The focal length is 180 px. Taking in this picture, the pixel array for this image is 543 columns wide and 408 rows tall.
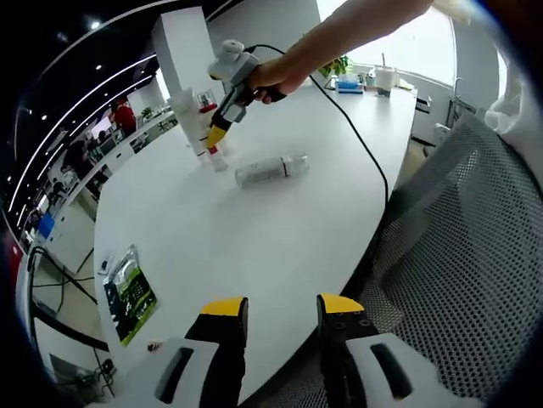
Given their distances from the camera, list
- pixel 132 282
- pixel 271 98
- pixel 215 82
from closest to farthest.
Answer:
pixel 132 282 < pixel 271 98 < pixel 215 82

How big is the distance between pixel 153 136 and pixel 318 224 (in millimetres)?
4455

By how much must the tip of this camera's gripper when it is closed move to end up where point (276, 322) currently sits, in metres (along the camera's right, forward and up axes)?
(-0.001, 0.029, -0.054)

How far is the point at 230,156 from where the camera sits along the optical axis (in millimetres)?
389

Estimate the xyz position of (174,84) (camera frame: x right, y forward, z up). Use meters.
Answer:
(-1.609, 1.831, 1.981)

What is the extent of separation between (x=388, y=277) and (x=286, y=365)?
138mm

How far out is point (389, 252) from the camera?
0.596 ft

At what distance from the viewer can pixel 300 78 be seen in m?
0.24

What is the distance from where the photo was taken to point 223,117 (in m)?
0.26

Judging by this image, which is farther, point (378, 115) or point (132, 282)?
point (378, 115)

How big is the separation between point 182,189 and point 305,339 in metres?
0.35

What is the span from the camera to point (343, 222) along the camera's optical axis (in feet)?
0.71

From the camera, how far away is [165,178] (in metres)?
0.40

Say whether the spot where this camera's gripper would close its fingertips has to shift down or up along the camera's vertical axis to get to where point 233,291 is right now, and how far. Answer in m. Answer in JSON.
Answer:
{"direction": "down", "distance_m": 0.035}

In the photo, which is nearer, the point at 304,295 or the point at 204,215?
the point at 304,295

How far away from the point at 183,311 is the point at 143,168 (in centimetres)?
59.7

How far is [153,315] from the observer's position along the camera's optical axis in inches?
6.52

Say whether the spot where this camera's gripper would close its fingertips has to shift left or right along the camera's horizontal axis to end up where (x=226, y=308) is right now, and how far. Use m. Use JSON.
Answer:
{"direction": "left", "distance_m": 0.028}

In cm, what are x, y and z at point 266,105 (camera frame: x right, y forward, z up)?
(-5.7, 67.6, 47.3)

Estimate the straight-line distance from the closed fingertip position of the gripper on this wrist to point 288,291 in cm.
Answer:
5.8

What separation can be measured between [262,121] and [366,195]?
43.7cm

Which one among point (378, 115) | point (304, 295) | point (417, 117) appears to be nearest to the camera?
point (304, 295)

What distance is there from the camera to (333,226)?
217mm

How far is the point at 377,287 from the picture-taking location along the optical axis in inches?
6.32

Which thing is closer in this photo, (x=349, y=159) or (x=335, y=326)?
(x=335, y=326)

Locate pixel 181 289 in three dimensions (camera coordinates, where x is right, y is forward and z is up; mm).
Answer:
(-124, 190, -95)

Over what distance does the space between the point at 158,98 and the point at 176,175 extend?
6157mm
